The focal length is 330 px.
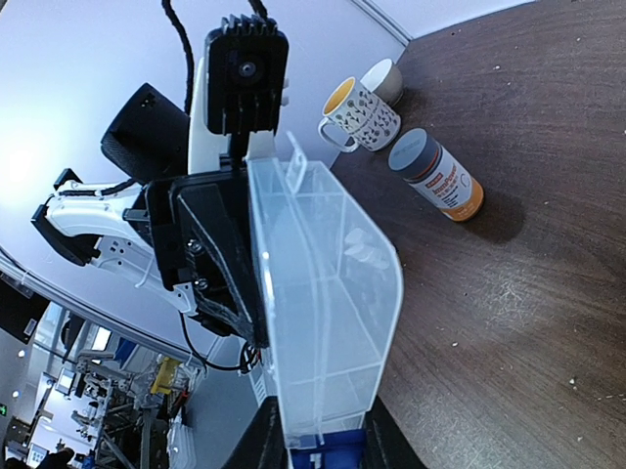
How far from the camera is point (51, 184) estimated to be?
1.900 feet

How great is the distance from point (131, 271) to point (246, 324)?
0.419 metres

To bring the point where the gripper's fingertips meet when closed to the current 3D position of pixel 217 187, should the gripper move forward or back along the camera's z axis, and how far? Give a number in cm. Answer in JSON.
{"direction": "forward", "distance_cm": 5.6}

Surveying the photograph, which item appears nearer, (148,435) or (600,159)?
(600,159)

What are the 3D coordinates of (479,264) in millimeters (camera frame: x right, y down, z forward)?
(162, 32, 305)

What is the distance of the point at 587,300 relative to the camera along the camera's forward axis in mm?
195

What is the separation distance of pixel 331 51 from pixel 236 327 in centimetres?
77.9

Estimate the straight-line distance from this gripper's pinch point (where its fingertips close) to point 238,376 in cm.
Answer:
59.2

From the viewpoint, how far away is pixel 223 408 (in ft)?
1.960

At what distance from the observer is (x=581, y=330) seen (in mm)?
189

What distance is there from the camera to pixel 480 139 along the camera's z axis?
1.245 feet

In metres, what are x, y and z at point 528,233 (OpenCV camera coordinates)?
(0.199, 0.001, 0.271)

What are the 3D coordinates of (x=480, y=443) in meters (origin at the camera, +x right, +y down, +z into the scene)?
(0.132, 0.171, 0.209)

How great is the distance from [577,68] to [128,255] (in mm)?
656

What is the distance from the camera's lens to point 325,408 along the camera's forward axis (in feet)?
0.226

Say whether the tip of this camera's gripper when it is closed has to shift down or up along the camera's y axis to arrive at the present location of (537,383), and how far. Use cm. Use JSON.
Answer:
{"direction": "down", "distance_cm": 6.2}

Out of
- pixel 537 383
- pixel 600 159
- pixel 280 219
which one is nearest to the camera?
pixel 280 219

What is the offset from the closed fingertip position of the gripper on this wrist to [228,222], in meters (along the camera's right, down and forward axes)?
(-0.038, -0.059, 0.041)

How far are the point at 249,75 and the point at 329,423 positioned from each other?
13.1cm

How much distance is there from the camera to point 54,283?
624 millimetres

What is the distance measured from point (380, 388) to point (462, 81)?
47.0cm

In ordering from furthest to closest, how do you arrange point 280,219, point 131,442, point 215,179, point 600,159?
point 131,442, point 600,159, point 215,179, point 280,219

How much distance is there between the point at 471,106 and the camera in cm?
42.1

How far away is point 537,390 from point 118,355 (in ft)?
3.572

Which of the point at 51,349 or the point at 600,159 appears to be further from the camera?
the point at 51,349

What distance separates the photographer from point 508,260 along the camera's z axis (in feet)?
0.913

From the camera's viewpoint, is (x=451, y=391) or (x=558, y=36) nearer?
(x=451, y=391)
